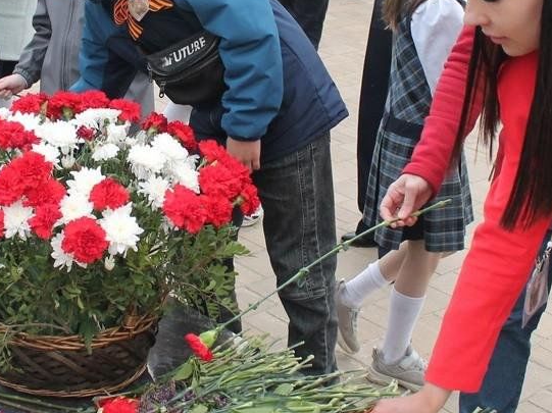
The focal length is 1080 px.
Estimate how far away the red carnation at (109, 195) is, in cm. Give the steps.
Endpoints: (90, 201), (124, 186)
Real size ≈ 7.2 cm
Size in pixels = √((124 − 90)² + (201 − 186)²) = 37 px
Depth = focal length × real size / size in pixels = 1080 × 7.2 / 37 = 210.2 cm
